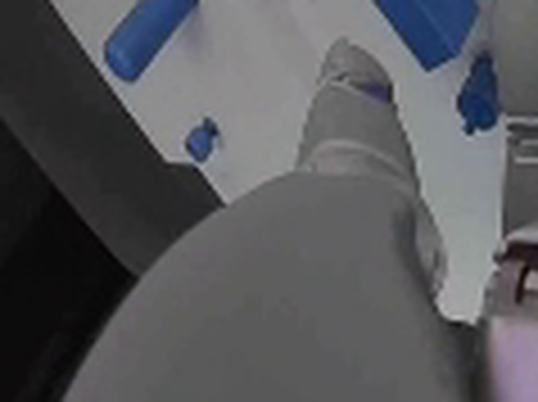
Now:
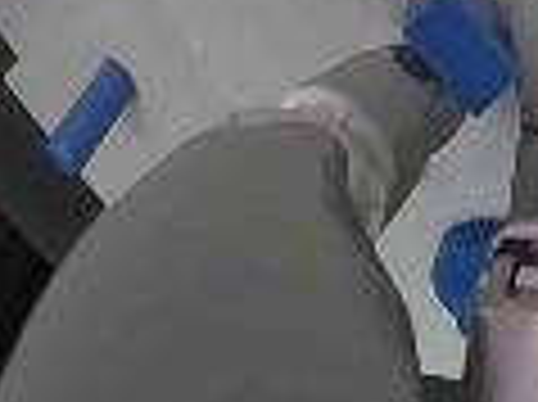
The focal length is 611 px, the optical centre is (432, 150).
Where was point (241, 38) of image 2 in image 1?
out of view
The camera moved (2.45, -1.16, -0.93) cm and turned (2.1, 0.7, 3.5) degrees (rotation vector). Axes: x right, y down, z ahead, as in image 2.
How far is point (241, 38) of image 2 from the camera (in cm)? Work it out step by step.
Same point in image 1: out of view, so can't triangulate
Depth ≈ 19.1 cm
